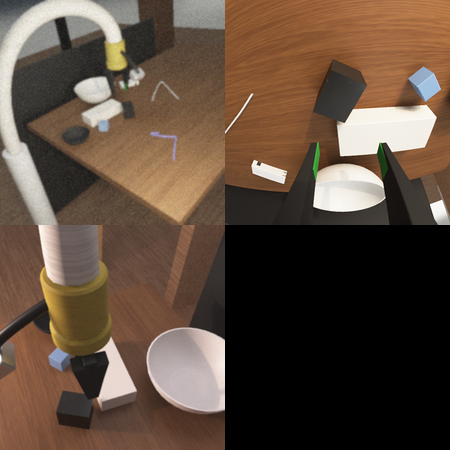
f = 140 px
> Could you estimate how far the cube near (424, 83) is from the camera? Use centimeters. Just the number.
17.1
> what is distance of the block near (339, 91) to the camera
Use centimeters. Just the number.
16.1
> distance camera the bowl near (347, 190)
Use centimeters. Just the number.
36.5
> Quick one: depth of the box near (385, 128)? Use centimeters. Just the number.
20.7
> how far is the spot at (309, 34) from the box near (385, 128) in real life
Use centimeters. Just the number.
17.1
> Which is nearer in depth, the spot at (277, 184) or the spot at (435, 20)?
spot at (435, 20)
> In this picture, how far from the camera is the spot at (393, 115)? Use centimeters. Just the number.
21.2
